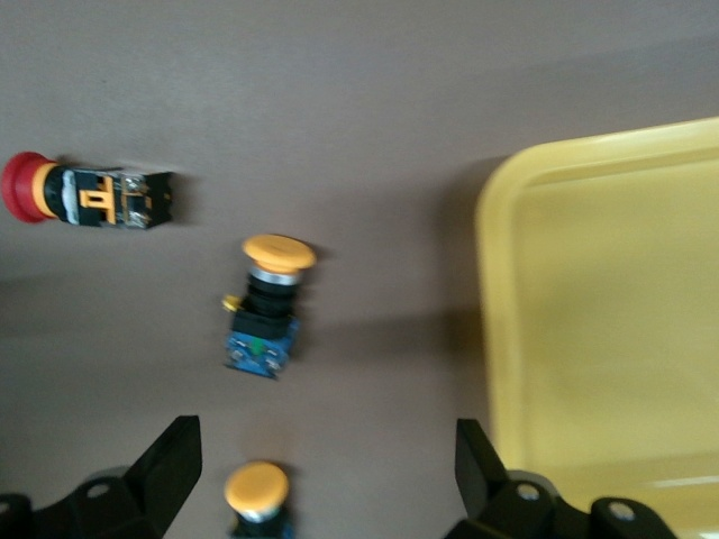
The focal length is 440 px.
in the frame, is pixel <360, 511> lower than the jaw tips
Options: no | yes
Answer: yes
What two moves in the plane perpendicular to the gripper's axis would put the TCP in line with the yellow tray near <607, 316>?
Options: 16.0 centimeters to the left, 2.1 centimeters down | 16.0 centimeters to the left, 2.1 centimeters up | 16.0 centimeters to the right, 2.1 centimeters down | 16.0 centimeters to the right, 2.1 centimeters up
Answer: 16.0 centimeters to the right, 2.1 centimeters up
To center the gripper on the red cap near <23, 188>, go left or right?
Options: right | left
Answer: left
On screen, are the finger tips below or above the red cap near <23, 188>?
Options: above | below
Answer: below
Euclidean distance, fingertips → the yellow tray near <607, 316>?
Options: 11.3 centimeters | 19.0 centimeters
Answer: 19.0 centimeters
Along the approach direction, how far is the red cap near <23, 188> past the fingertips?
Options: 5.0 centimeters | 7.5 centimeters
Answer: 7.5 centimeters
